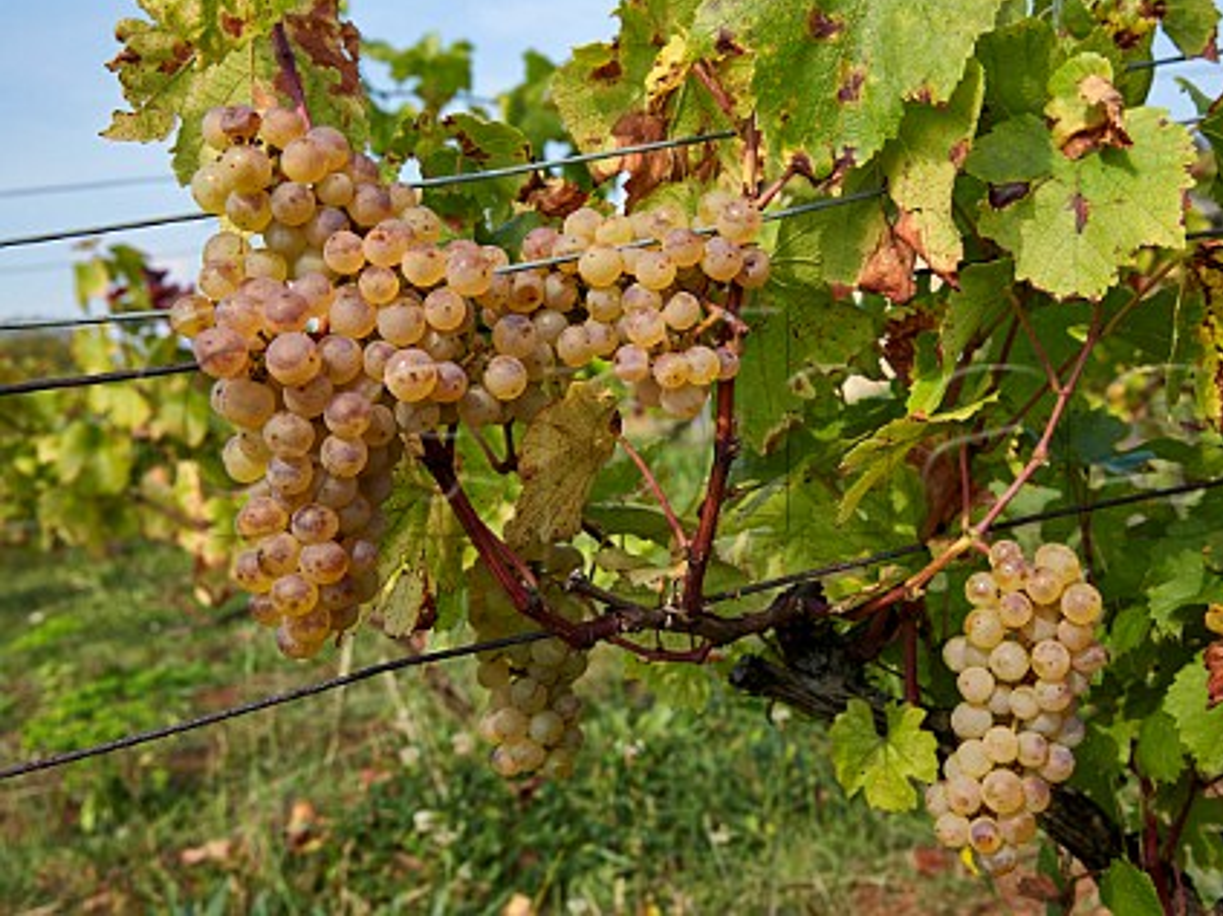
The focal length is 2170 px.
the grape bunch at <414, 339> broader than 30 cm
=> no
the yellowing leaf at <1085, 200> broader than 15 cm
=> no
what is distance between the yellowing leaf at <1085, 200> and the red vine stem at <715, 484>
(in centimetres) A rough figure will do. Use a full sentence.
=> Between the yellowing leaf at <1085, 200> and the red vine stem at <715, 484>, the distance is 14 cm.
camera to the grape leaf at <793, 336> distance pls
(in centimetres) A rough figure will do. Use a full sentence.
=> Relative to the camera, the grape leaf at <793, 336> sits at a depth of 74 cm.
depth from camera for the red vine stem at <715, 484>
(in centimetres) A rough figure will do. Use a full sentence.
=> The red vine stem at <715, 484> lies at roughly 67 cm from the camera.
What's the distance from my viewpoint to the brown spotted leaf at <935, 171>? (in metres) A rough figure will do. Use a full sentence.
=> The brown spotted leaf at <935, 171> has a depth from the camera of 0.66 m.
